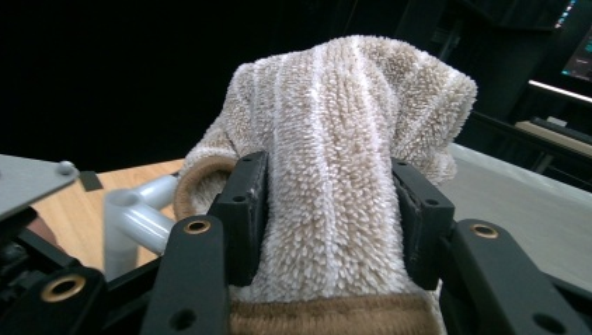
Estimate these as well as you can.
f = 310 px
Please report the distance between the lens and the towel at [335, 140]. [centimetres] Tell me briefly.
Roughly 9 cm.

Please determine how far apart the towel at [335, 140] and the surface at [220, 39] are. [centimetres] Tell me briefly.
Approximately 126 cm.

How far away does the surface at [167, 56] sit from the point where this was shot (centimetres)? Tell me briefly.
Approximately 109 cm.

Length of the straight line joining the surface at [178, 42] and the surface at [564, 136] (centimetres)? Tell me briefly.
About 151 cm apart.

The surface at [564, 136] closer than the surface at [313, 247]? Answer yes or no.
no

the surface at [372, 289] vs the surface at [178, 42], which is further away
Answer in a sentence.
I'd go with the surface at [178, 42].

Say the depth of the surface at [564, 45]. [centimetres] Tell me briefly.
Somewhere near 126 cm.

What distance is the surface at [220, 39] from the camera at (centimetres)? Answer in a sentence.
Its depth is about 121 cm.

